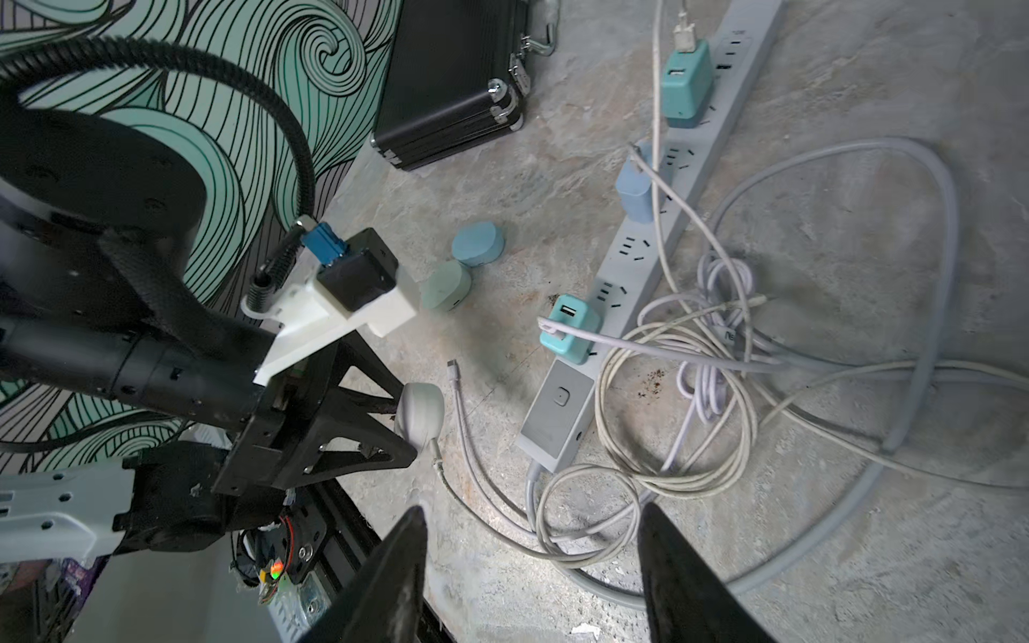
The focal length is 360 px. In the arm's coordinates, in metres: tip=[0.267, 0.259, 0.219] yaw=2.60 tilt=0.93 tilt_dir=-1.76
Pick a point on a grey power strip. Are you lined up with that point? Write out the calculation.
Grey power strip: at (559, 418)
Spot straight below the gripper: (644, 492)
Gap right in the picture ~ -0.056 m
Gap up in the picture ~ 0.050 m
Picture right, in the arm's axes = (cos(yaw), sin(yaw)) = (cos(2.60), sin(2.60)) = (-0.857, 0.516)
Picture up, in the arm's axes = (-sin(yaw), cos(yaw)) = (-0.516, -0.857)
Move = gap right * picture right + gap up * picture up = -0.056 * (-0.857, 0.516) + 0.050 * (-0.516, -0.857) = (0.022, -0.072) m
Goal = tip + move = (0.267, 0.259) + (0.022, -0.072) = (0.289, 0.187) m
Distance to move = sqrt(0.022**2 + (-0.072)**2) = 0.075 m
Lined up (within 0.02 m)? 0.075 >= 0.02, so no
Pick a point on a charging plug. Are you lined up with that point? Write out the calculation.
Charging plug: at (573, 311)
Spot straight below the gripper: (644, 492)
Gap right in the picture ~ -0.025 m
Gap up in the picture ~ 0.116 m
Picture right, in the arm's axes = (cos(yaw), sin(yaw)) = (cos(2.60), sin(2.60)) = (-0.857, 0.516)
Picture up, in the arm's axes = (-sin(yaw), cos(yaw)) = (-0.516, -0.857)
Move = gap right * picture right + gap up * picture up = -0.025 * (-0.857, 0.516) + 0.116 * (-0.516, -0.857) = (-0.038, -0.112) m
Goal = tip + move = (0.267, 0.259) + (-0.038, -0.112) = (0.229, 0.147) m
Distance to move = sqrt((-0.038)**2 + (-0.112)**2) = 0.118 m
Lined up (within 0.02 m)? 0.118 >= 0.02, so no
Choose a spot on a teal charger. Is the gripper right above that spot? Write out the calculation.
Teal charger: at (687, 81)
Spot straight below the gripper: (644, 492)
Gap right in the picture ~ 0.076 m
Gap up in the picture ~ 0.273 m
Picture right, in the arm's axes = (cos(yaw), sin(yaw)) = (cos(2.60), sin(2.60)) = (-0.857, 0.516)
Picture up, in the arm's axes = (-sin(yaw), cos(yaw)) = (-0.516, -0.857)
Move = gap right * picture right + gap up * picture up = 0.076 * (-0.857, 0.516) + 0.273 * (-0.516, -0.857) = (-0.206, -0.195) m
Goal = tip + move = (0.267, 0.259) + (-0.206, -0.195) = (0.061, 0.064) m
Distance to move = sqrt((-0.206)**2 + (-0.195)**2) = 0.284 m
Lined up (within 0.02 m)? 0.284 >= 0.02, so no
